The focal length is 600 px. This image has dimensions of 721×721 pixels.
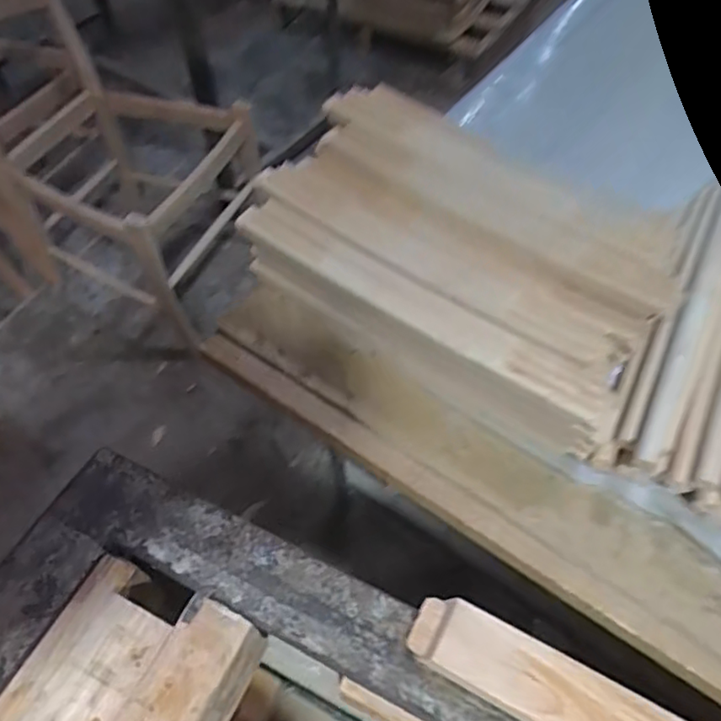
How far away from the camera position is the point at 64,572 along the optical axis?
44.2cm

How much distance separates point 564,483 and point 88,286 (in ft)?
4.741

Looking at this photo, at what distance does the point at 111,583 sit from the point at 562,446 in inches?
15.38

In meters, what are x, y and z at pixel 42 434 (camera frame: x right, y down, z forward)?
(-0.754, 0.175, 1.420)

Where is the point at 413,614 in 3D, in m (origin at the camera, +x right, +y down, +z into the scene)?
(0.038, 0.181, 0.426)

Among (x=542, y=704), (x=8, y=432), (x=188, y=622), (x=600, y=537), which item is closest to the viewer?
(x=542, y=704)

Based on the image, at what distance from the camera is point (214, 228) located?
1562 millimetres

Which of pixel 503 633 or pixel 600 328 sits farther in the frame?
pixel 600 328

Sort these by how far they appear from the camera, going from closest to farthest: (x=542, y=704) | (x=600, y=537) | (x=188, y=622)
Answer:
(x=542, y=704) → (x=188, y=622) → (x=600, y=537)

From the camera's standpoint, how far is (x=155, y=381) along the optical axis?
57.71 inches

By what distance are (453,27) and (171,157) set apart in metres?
1.122

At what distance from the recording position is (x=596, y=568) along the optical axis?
0.501 meters

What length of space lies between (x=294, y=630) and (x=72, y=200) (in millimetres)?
1202

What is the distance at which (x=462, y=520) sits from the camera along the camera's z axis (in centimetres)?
53.0

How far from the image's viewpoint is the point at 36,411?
4.671ft

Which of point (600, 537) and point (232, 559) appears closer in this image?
point (232, 559)

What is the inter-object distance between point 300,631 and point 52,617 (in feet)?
0.581

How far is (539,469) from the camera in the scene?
55.1 cm

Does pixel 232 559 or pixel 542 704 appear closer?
pixel 542 704

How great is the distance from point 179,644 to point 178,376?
1137 millimetres

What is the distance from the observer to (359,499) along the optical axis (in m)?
1.299

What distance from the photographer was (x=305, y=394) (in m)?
0.591

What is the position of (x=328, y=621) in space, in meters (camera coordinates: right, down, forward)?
(-0.023, 0.185, 0.424)
